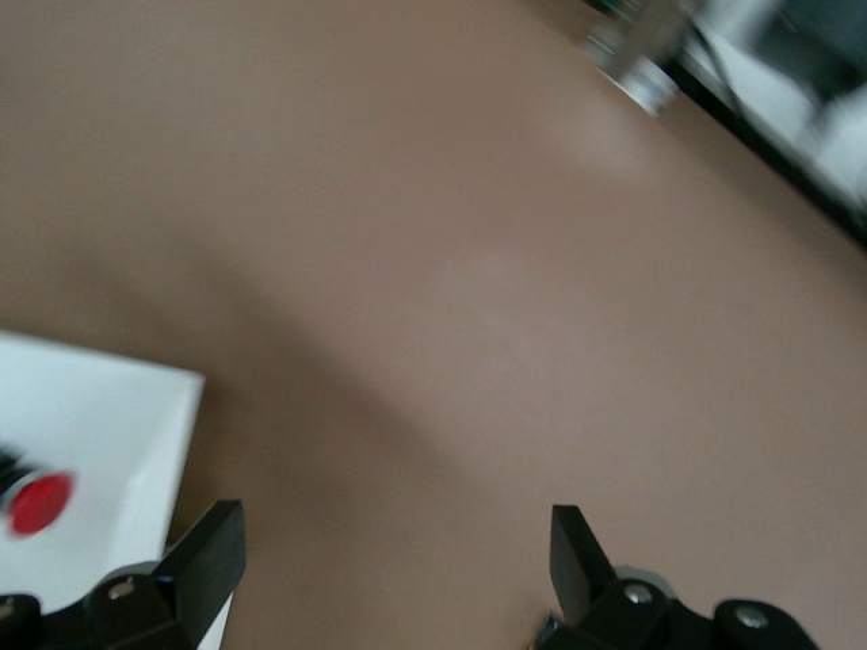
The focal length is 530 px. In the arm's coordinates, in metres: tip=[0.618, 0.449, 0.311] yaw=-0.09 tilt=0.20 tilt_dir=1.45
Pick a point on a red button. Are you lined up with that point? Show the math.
Red button: pixel (37, 501)
Going straight down, the gripper lands at: (420, 421)
Offset right in the image: about -0.313 m
Offset up in the image: about -0.056 m
Image right, in the arm's axes = (cos(yaw), sin(yaw)) = (cos(-0.09), sin(-0.09)) = (0.996, -0.090)
Image up, in the arm's axes = (-sin(yaw), cos(yaw)) = (0.090, 0.996)
Move = offset right * image right + offset up * image up = -0.313 * (0.996, -0.090) + (-0.056) * (0.090, 0.996) = (-0.317, -0.028) m
Target = tip + move = (0.618, 0.449) + (-0.317, -0.028) = (0.301, 0.421) m
Distance to move = sqrt((-0.317)^2 + (-0.028)^2) = 0.318 m
Lined up (within 0.02 m)? 0.318 >= 0.02, so no
